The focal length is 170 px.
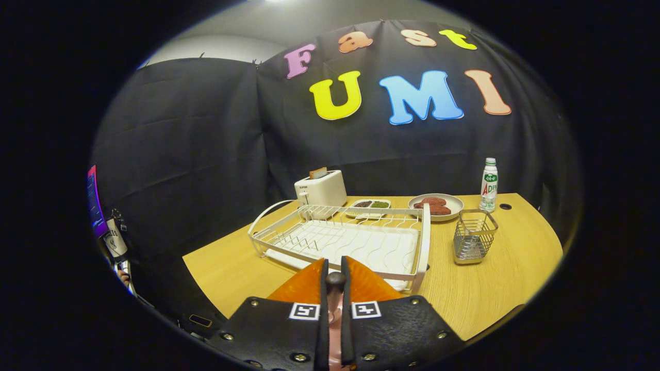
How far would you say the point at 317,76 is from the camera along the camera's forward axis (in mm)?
739

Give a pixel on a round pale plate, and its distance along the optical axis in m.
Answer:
(454,204), 0.519 m

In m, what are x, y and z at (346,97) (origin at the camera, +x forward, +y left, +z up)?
(0.721, -0.054, 0.543)

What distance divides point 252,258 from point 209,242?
0.58 m

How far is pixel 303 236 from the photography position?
497 millimetres

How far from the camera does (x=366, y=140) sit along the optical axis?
29.53 inches

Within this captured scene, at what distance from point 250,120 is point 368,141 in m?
0.75

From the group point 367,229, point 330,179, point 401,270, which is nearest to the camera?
point 401,270

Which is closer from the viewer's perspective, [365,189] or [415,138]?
[415,138]

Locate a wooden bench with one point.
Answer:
(495, 288)

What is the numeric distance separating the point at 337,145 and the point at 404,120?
358 mm

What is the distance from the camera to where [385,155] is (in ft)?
2.40

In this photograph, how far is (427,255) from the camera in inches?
7.41

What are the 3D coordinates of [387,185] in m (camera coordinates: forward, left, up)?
(0.774, -0.246, 0.038)

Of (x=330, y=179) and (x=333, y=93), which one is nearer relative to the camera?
(x=330, y=179)

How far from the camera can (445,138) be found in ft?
1.89

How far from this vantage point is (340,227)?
523mm

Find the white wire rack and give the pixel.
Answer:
(351, 235)

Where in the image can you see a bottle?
(489, 185)

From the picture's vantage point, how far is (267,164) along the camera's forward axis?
3.447ft

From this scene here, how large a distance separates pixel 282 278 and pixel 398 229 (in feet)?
1.11

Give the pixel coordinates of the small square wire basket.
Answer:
[474, 236]

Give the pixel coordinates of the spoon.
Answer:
(335, 288)
